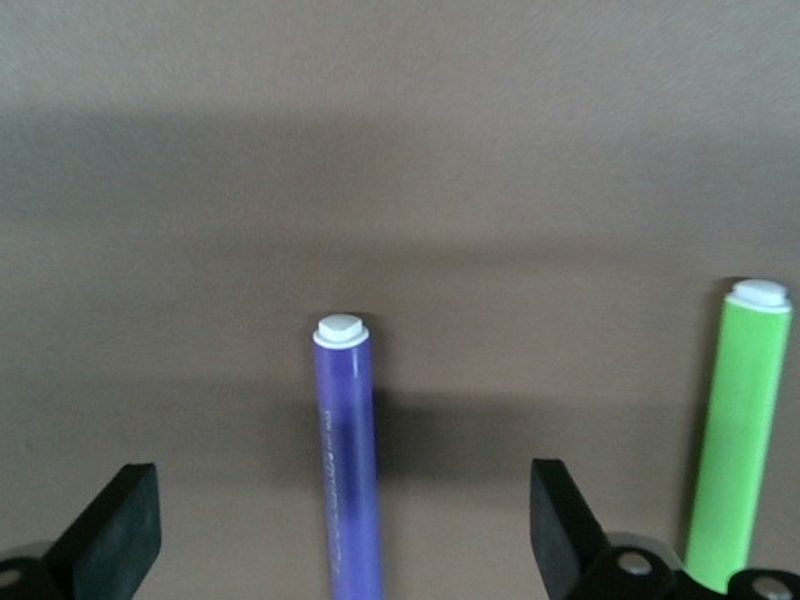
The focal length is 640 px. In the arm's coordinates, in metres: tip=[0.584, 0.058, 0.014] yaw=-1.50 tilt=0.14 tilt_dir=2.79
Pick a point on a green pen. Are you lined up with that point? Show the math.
Green pen: pixel (756, 309)
Going straight down, the gripper lands at: (354, 442)
Error right in the image ~ 0.108 m
Error up in the image ~ 0.038 m
Image right, in the arm's axes = (cos(yaw), sin(yaw)) = (cos(-1.50), sin(-1.50)) = (0.071, -0.997)
Image up, in the arm's axes = (-sin(yaw), cos(yaw)) = (0.997, 0.071)
Move = error right * image right + error up * image up = 0.108 * (0.071, -0.997) + 0.038 * (0.997, 0.071) = (0.046, -0.105) m
New position = tip + move = (0.584, 0.058) + (0.046, -0.105) = (0.630, -0.047) m
Length of the move = sqrt(0.046**2 + (-0.105)**2) = 0.115 m
Lined up (within 0.02 m)? 0.115 >= 0.02, so no
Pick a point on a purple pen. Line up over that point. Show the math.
Purple pen: pixel (340, 341)
Going straight down, the gripper lands at: (354, 442)
Error right in the image ~ -0.003 m
Error up in the image ~ 0.030 m
Image right, in the arm's axes = (cos(yaw), sin(yaw)) = (cos(-1.50), sin(-1.50)) = (0.071, -0.997)
Image up, in the arm's axes = (-sin(yaw), cos(yaw)) = (0.997, 0.071)
Move = error right * image right + error up * image up = -0.003 * (0.071, -0.997) + 0.030 * (0.997, 0.071) = (0.030, 0.005) m
New position = tip + move = (0.584, 0.058) + (0.030, 0.005) = (0.614, 0.063) m
Length of the move = sqrt(0.030**2 + 0.005**2) = 0.030 m
Lined up before moving (within 0.02 m)? 0.030 >= 0.02, so no
